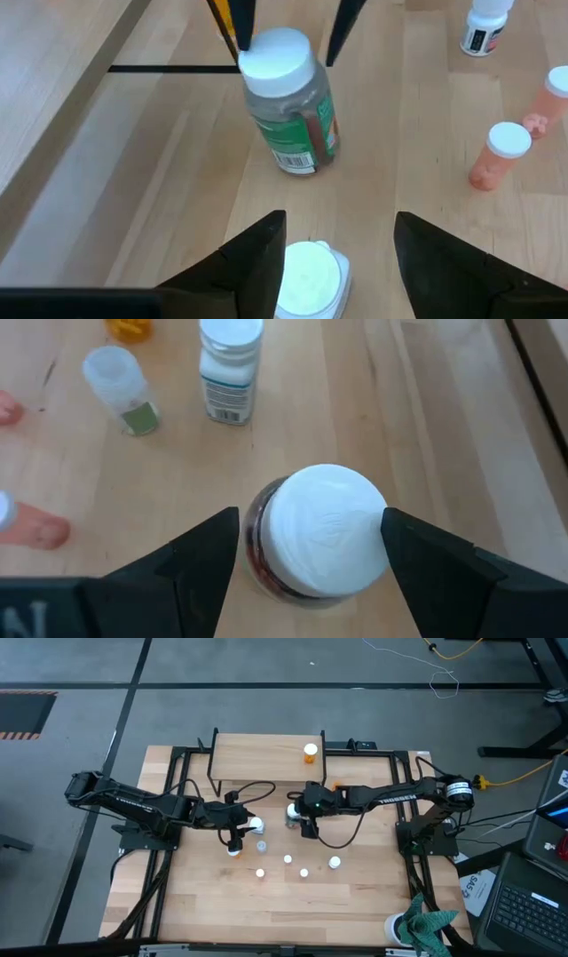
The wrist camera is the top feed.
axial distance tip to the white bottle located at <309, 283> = 5 cm
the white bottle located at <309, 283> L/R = Left
